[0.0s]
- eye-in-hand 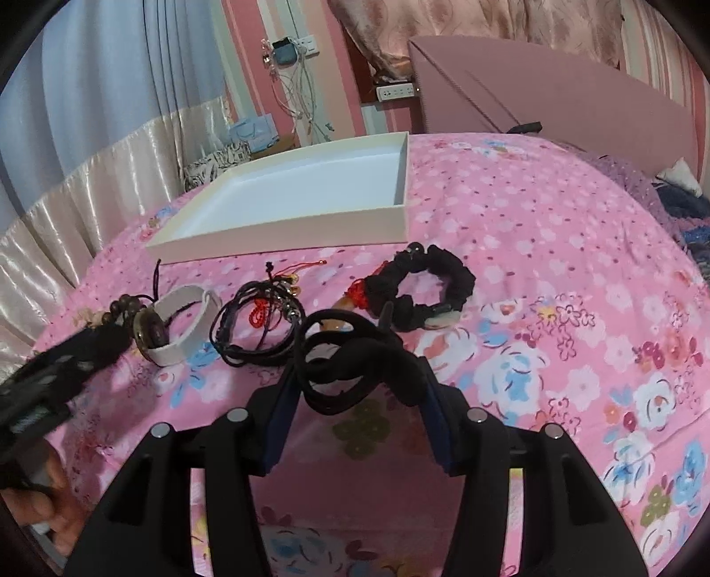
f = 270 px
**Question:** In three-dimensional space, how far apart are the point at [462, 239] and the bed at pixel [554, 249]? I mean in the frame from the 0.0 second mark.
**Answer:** Approx. 7.7 centimeters.

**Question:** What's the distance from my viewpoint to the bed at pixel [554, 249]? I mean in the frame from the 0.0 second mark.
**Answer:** Approx. 17.0 centimeters.

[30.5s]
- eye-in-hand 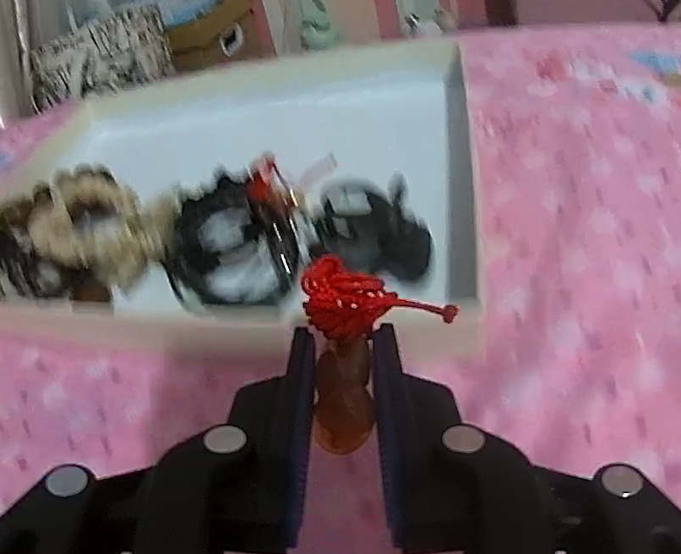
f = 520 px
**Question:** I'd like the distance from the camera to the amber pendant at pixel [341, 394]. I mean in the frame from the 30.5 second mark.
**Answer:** Approx. 11.8 centimeters.

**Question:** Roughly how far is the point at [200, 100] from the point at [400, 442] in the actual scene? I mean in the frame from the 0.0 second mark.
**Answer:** Approx. 126.1 centimeters.

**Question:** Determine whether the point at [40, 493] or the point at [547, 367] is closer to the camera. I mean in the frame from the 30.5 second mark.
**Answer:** The point at [40, 493].

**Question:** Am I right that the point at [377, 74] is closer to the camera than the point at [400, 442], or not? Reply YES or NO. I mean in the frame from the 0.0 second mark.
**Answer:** NO.

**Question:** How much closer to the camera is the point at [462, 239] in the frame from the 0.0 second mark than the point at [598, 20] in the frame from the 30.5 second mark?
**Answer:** 59.1 centimeters.

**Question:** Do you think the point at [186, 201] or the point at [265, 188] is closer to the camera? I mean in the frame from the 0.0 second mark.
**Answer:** The point at [265, 188].

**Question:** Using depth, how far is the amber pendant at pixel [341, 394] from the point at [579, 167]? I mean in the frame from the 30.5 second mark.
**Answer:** Approx. 19.3 centimeters.

